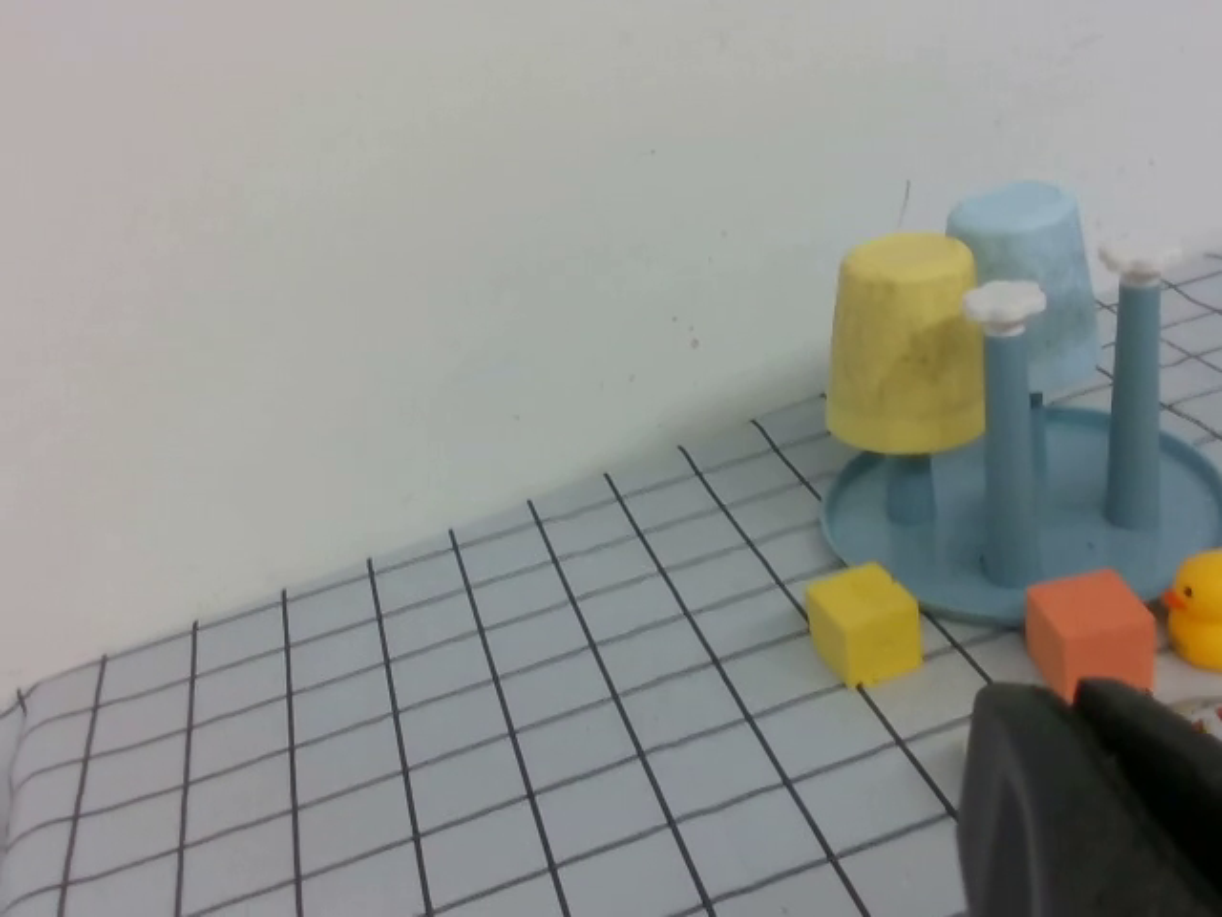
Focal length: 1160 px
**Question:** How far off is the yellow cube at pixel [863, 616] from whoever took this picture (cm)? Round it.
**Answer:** It's roughly 47 cm from the lens.

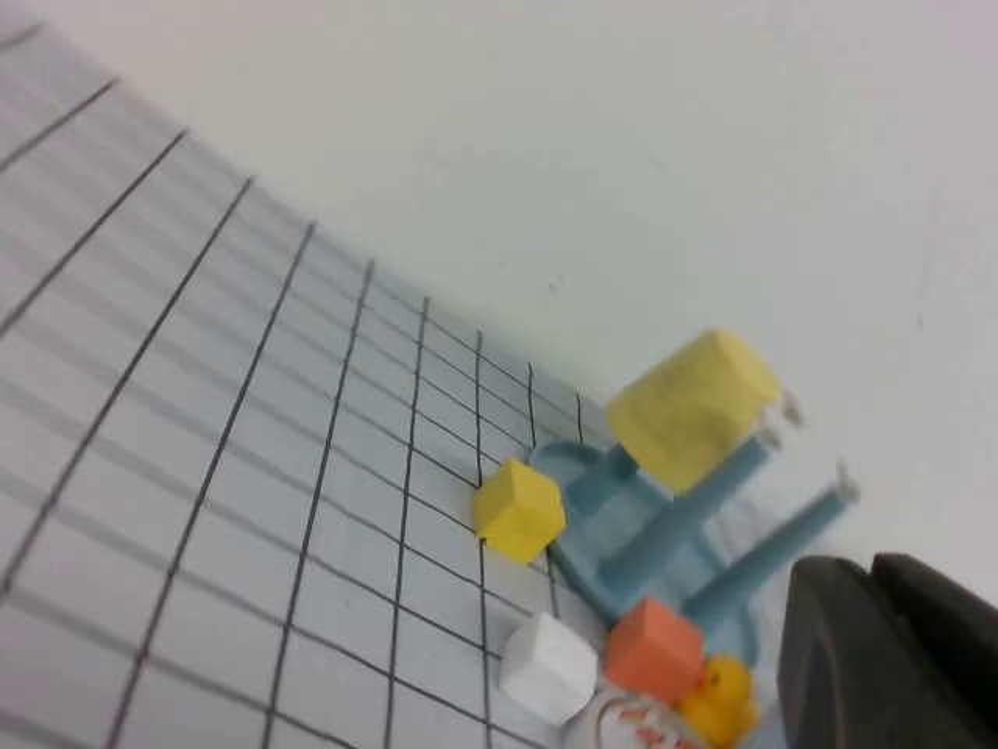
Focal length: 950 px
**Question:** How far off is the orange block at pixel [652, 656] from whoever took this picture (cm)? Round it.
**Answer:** It's roughly 47 cm from the lens.

